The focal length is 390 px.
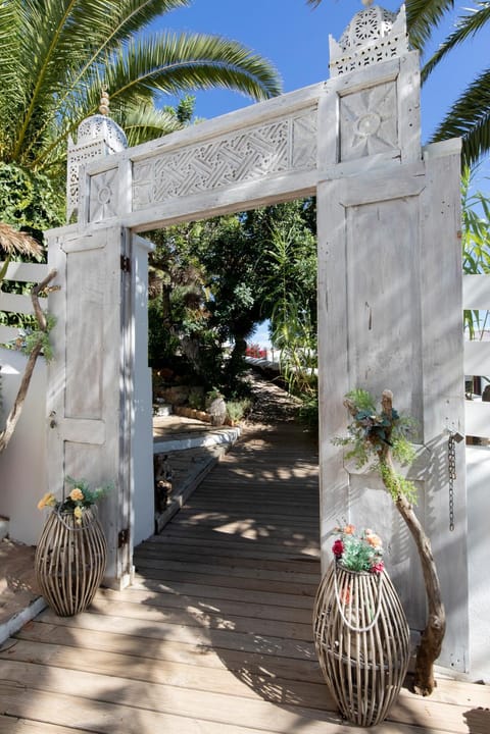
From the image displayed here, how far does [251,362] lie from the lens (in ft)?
44.6

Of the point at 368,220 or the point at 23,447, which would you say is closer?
the point at 368,220

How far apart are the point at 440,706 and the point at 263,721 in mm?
730

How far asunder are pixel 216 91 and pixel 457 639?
593 centimetres

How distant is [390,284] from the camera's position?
1836 millimetres

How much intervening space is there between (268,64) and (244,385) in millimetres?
5590

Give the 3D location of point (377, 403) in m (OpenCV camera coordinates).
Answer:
(0.63, 0.17, 1.84)

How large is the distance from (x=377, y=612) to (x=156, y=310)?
8.28 metres

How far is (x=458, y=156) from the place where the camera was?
67.0 inches

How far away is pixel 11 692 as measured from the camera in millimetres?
1678

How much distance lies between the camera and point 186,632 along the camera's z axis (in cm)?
208

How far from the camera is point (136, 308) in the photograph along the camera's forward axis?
3148 mm

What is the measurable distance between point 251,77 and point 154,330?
5.44 m

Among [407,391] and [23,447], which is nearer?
[407,391]

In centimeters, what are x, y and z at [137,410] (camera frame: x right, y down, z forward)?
(-86, 35, 308)

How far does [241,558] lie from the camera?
2895 mm

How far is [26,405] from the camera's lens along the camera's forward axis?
3.02m

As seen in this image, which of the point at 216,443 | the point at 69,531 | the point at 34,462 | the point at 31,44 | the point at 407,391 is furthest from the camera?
the point at 216,443

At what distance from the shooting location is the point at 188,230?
8.35m

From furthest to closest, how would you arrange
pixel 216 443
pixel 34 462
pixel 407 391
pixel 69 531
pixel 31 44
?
pixel 216 443
pixel 31 44
pixel 34 462
pixel 69 531
pixel 407 391

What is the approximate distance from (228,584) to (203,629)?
17.7 inches

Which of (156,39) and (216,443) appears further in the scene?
(216,443)

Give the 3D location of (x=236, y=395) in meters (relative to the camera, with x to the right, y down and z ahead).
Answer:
(-0.19, 0.60, 8.30)
